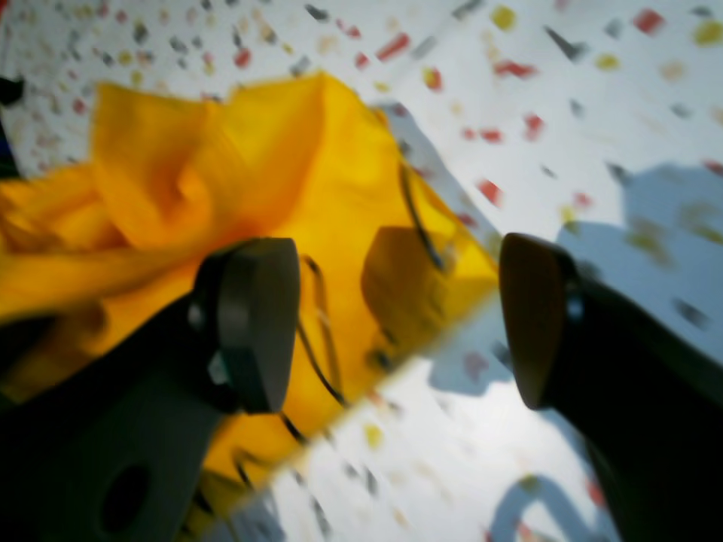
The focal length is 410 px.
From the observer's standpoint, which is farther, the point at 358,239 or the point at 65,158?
the point at 65,158

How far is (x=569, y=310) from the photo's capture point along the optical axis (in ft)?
0.227

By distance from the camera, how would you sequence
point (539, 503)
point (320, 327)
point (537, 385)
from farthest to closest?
point (320, 327), point (539, 503), point (537, 385)

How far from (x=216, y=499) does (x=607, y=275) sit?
0.241 meters

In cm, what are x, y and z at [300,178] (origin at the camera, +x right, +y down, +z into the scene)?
(-3.2, -5.0, 23.0)

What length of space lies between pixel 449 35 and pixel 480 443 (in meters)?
0.212

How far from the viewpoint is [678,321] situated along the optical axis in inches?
6.06

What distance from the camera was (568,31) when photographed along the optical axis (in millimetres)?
191

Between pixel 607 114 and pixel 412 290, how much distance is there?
0.393 feet

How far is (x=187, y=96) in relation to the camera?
333 mm

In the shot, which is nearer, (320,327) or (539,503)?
(539,503)

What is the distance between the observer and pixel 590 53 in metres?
0.184

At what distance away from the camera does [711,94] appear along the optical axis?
15.8 cm

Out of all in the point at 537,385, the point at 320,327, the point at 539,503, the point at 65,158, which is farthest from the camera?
the point at 65,158

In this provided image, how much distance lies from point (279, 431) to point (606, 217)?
7.64 inches

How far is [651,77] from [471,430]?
178 mm

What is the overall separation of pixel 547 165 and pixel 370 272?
100mm

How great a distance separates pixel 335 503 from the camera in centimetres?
21.9

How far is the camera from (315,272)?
228mm

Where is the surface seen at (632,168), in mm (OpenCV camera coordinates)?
(117, -44, 169)

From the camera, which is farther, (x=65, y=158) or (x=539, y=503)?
(x=65, y=158)

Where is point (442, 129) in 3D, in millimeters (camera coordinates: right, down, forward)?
(44, -76, 218)

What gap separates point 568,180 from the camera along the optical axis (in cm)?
18.2
